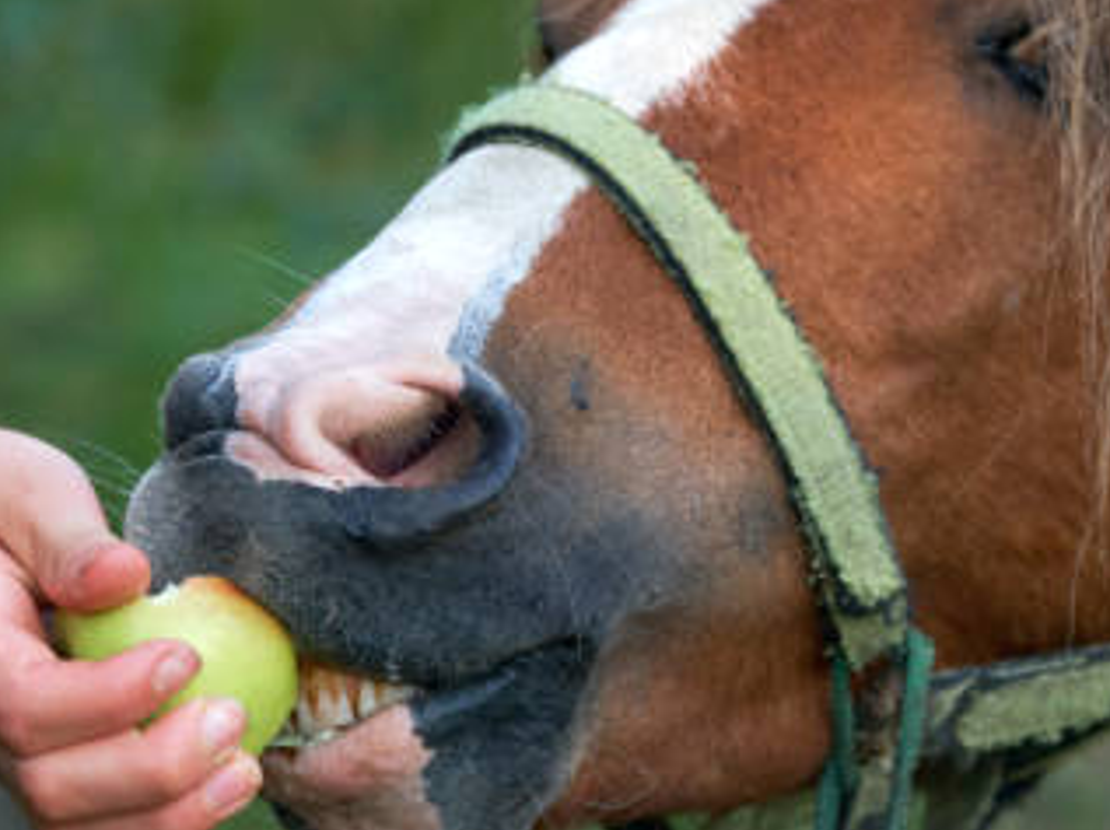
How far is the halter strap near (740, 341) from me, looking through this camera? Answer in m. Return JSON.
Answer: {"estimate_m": 0.928}
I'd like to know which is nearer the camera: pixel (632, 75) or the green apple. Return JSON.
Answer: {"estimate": "green apple"}
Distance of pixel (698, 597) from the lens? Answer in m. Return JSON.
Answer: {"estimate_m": 0.933}
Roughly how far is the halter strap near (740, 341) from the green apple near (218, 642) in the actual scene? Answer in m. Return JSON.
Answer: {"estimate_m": 0.187}
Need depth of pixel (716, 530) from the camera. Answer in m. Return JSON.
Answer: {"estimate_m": 0.930}
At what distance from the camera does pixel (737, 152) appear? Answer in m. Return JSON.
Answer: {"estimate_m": 0.949}
